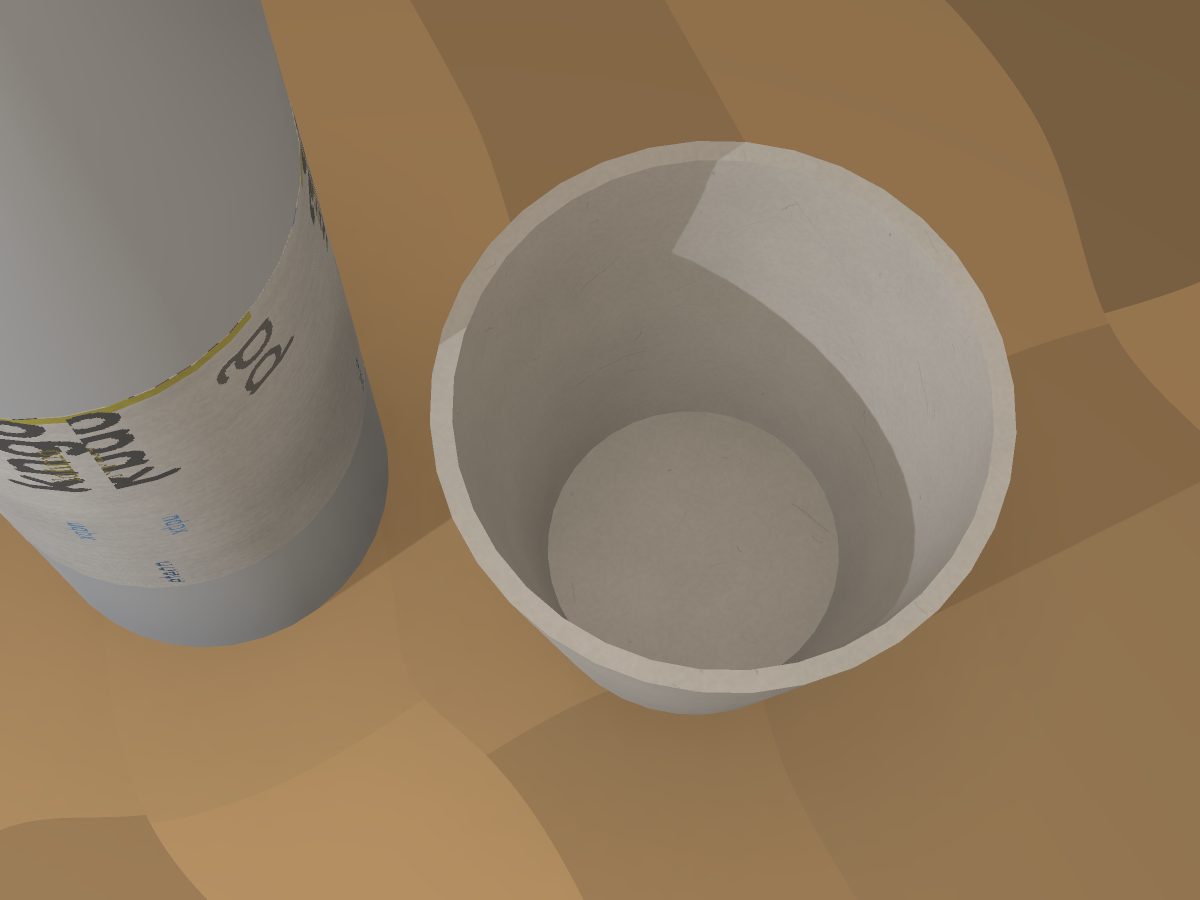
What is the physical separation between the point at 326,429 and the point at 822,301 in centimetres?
7.8

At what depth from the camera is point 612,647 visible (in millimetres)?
255

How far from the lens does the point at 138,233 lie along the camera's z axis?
0.648 ft

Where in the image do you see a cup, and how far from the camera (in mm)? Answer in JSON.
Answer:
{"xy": [722, 421], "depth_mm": 341}

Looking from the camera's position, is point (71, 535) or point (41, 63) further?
point (71, 535)

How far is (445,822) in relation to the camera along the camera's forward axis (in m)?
0.32

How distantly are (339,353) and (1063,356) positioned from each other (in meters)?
0.14

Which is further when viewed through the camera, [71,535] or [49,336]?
[71,535]

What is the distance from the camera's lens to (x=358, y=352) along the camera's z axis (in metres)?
0.29

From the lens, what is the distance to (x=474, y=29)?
36.9cm

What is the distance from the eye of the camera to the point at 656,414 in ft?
1.12

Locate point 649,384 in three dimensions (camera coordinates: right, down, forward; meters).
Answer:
(0.008, -0.011, 0.330)

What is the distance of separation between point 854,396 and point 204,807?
12.5 cm

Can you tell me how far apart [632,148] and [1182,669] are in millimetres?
133

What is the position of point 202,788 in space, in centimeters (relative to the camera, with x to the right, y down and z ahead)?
(-6.5, 5.5, 32.4)

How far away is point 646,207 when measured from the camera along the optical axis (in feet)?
0.93

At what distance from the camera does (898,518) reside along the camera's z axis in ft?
0.99

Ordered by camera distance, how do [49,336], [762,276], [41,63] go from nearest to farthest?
[41,63]
[49,336]
[762,276]
